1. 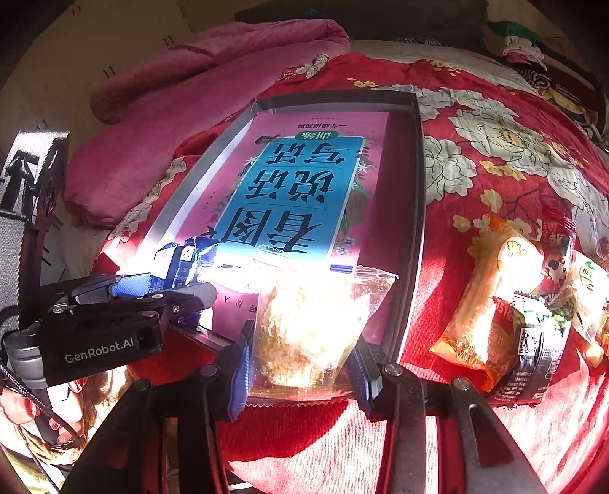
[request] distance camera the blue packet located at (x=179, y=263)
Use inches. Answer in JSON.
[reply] {"answer_in": 6}
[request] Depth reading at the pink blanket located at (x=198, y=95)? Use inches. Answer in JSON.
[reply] {"answer_in": 13}
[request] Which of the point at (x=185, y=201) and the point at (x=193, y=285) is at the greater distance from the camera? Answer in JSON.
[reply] {"answer": "point at (x=185, y=201)"}
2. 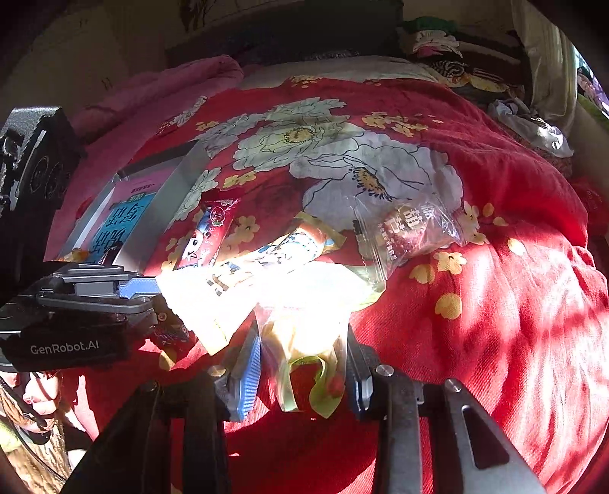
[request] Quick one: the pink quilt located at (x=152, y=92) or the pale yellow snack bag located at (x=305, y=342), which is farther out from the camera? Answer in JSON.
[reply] {"answer": "pink quilt"}
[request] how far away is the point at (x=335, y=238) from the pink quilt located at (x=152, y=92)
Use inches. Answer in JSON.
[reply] {"answer_in": 36}
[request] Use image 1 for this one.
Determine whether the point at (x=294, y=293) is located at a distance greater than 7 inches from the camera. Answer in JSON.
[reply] {"answer": false}
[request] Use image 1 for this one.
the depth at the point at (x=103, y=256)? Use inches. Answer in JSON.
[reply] {"answer_in": 10}
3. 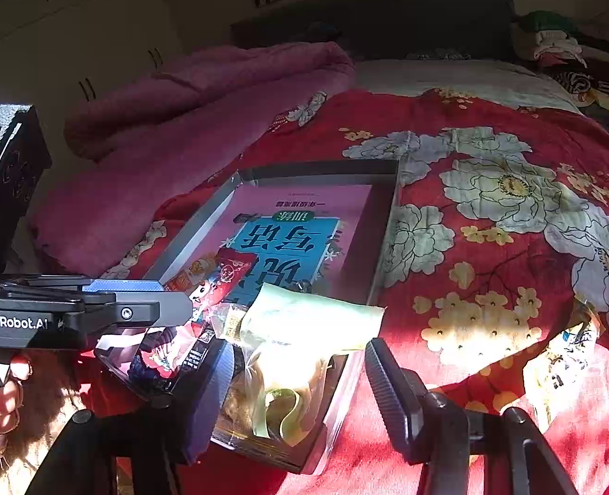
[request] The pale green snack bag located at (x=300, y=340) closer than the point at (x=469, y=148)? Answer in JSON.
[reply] {"answer": true}
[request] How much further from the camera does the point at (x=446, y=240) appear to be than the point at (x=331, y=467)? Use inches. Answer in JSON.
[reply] {"answer_in": 4}
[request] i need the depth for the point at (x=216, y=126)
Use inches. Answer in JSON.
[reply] {"answer_in": 21}
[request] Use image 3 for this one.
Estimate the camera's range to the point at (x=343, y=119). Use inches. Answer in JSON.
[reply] {"answer_in": 21}
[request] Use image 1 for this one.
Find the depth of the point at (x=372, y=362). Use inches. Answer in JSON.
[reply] {"answer_in": 3}
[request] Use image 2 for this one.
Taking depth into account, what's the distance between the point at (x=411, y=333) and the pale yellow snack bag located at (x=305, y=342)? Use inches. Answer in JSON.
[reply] {"answer_in": 2}
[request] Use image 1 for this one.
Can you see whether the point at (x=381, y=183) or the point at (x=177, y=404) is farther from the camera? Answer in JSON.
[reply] {"answer": "point at (x=381, y=183)"}
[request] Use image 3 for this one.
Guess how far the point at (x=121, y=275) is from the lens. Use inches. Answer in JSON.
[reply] {"answer_in": 14}
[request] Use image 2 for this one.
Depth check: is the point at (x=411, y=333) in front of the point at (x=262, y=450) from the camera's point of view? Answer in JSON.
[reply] {"answer": false}
